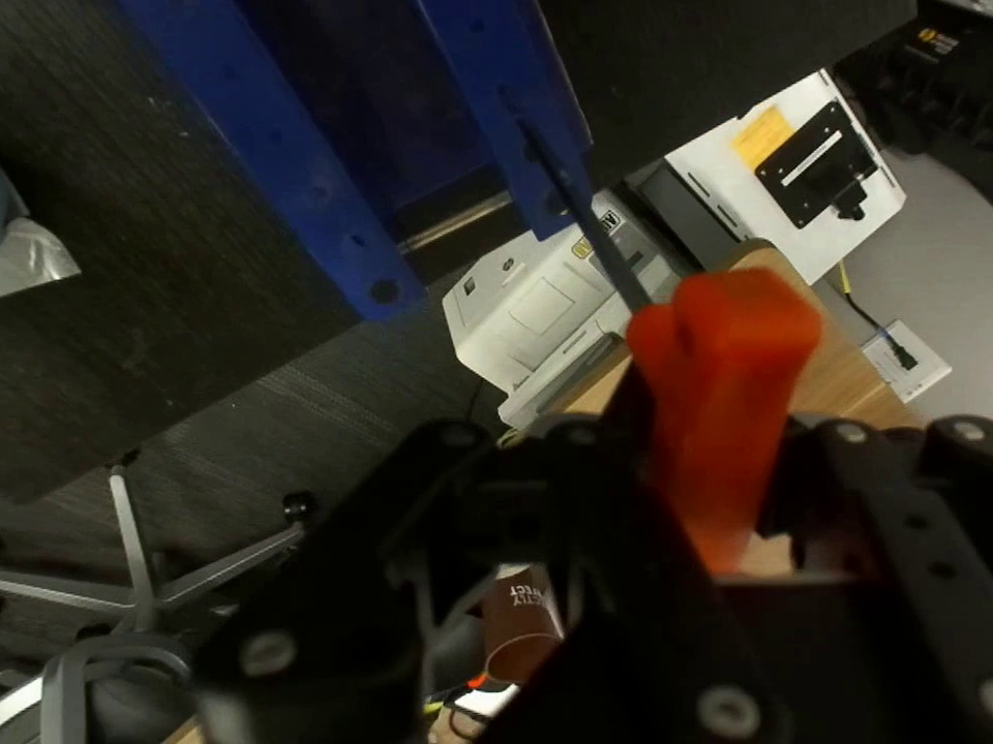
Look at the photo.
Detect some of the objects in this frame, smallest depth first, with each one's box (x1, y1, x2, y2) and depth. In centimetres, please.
1. blue metal bracket: [120, 0, 425, 319]; 21.0 cm
2. blue metal bracket: [415, 0, 593, 239]; 23.3 cm
3. brown paper cup: [481, 564, 561, 685]; 82.6 cm
4. white box: [666, 71, 905, 284]; 107.1 cm
5. white printer: [665, 71, 905, 284]; 109.8 cm
6. white power outlet: [863, 320, 952, 402]; 126.8 cm
7. white printer: [443, 192, 680, 429]; 136.9 cm

